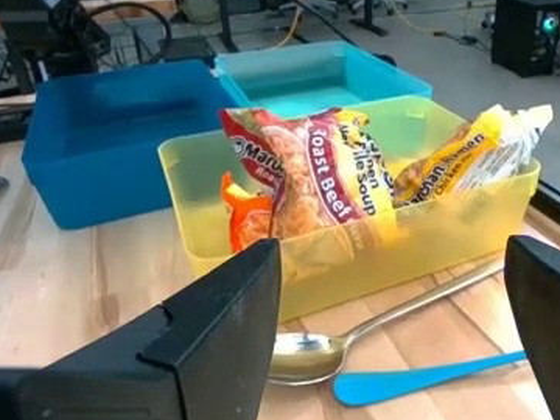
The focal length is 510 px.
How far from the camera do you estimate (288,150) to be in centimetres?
30.6

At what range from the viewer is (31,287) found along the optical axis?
400 mm

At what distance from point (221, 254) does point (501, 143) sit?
0.222m

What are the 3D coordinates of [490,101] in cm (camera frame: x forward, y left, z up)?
(276.7, -122.2, 62.6)

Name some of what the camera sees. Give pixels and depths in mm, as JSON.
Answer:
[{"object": "yellow bin", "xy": [346, 268], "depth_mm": 320}]

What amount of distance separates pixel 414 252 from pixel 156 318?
0.279 m

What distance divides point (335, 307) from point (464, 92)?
2.905 metres

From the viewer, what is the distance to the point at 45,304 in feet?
1.255

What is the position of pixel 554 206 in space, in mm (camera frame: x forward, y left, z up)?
(395, -229, 2)

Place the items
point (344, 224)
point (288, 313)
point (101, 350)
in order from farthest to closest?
1. point (288, 313)
2. point (344, 224)
3. point (101, 350)

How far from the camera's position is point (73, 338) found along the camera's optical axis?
1.152 ft

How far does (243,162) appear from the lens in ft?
1.083

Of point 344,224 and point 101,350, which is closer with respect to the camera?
point 101,350

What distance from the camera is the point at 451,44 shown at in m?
3.810

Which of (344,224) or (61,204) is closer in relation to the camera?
(344,224)

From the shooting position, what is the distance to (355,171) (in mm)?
311

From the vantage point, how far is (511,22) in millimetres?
3015

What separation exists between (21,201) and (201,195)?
181mm
